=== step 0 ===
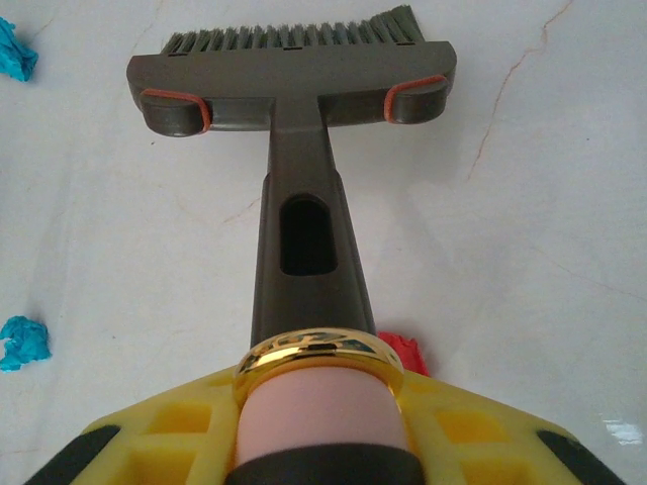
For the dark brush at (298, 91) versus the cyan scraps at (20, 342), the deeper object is the cyan scraps.
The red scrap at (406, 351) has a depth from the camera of 20.6 cm.
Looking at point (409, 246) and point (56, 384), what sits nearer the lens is point (409, 246).
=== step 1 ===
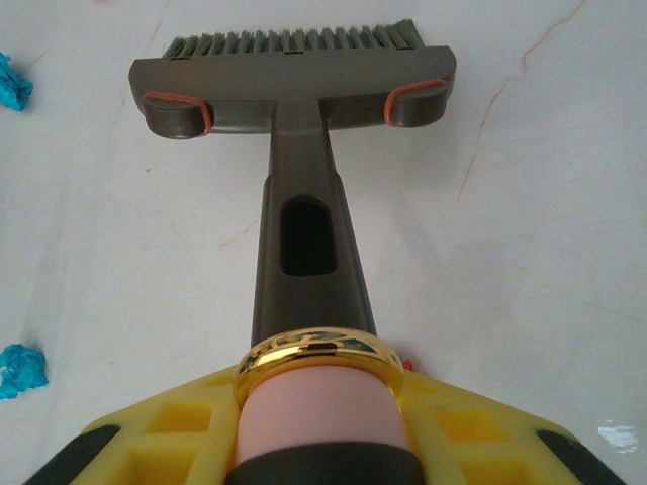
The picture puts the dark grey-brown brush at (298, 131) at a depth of 12.7 cm.
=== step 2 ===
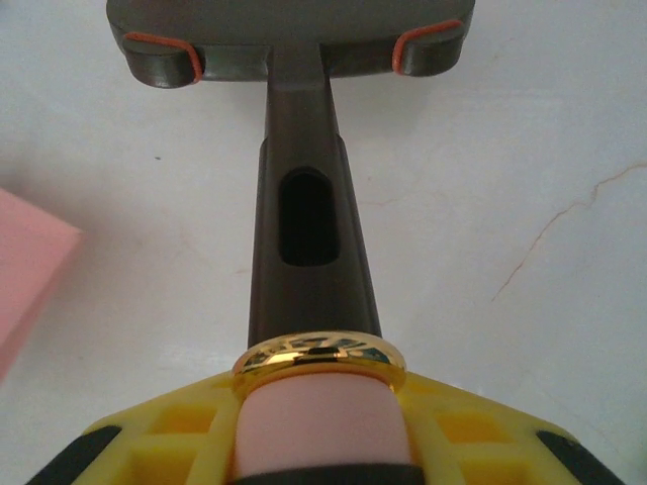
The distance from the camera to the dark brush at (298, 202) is 8.3 cm.
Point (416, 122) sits 22.8 cm from the camera.
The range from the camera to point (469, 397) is 7.4 cm.
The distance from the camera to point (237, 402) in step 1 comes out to 7.1 cm.
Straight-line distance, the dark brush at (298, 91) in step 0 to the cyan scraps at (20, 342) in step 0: 33.0 cm.
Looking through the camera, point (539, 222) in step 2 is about 22.6 cm away.
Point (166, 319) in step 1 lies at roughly 28.9 cm from the camera.
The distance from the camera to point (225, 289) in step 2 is 25.7 cm.
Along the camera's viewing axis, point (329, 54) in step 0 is 15.9 cm out.
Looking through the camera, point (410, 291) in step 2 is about 24.1 cm away.
